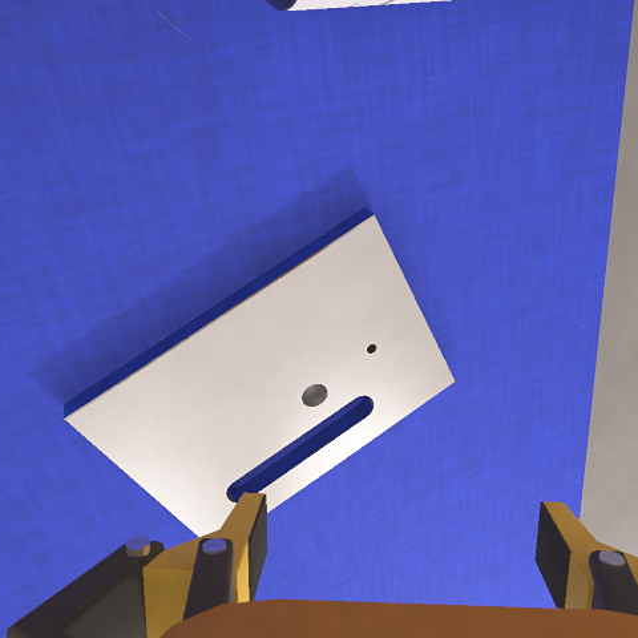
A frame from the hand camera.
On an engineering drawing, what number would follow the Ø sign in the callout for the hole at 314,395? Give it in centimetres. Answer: 1.1
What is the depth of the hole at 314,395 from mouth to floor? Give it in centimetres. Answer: 0.6
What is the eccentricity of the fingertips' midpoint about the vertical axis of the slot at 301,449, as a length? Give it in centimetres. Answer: 5.4
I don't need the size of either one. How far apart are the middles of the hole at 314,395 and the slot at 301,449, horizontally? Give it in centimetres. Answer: 2.7
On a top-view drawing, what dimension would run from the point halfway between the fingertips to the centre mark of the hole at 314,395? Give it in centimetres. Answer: 3.0
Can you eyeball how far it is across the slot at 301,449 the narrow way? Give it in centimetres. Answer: 1.3
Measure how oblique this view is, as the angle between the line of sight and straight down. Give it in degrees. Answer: 33
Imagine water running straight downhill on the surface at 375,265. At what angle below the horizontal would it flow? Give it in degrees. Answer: 0
